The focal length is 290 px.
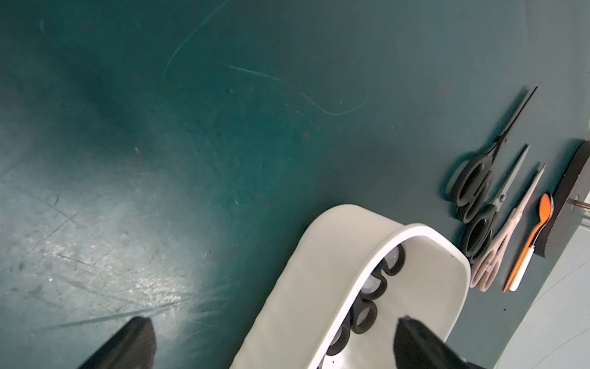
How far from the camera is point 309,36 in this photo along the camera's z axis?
16.9 cm

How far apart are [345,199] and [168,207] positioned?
135mm

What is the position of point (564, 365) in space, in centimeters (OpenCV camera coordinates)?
(59.2, 37.3, 69.3)

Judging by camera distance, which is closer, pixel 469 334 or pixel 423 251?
pixel 423 251

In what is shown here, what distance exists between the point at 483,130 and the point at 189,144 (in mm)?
320

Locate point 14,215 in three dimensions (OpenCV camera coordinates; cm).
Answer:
(-11.9, 1.2, 11.5)

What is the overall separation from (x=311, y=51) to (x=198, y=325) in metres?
0.178

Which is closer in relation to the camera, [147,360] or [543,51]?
[147,360]

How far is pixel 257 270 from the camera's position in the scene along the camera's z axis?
202 mm

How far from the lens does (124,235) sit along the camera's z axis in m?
0.143

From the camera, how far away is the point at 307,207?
0.212 metres

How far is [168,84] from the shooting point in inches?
5.25

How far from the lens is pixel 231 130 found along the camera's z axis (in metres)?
0.159

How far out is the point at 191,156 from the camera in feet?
0.495

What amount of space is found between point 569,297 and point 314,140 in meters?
0.879

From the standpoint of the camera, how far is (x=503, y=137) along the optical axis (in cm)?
34.7

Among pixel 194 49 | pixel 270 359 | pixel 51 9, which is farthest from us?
pixel 270 359

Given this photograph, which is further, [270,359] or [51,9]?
[270,359]

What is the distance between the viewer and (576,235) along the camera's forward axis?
0.784m

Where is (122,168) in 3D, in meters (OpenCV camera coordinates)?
(-0.083, -0.007, 0.133)

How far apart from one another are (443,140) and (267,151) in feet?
0.645

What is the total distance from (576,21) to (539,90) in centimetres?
9.5

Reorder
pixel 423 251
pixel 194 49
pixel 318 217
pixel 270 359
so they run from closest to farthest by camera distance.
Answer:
pixel 194 49
pixel 270 359
pixel 318 217
pixel 423 251
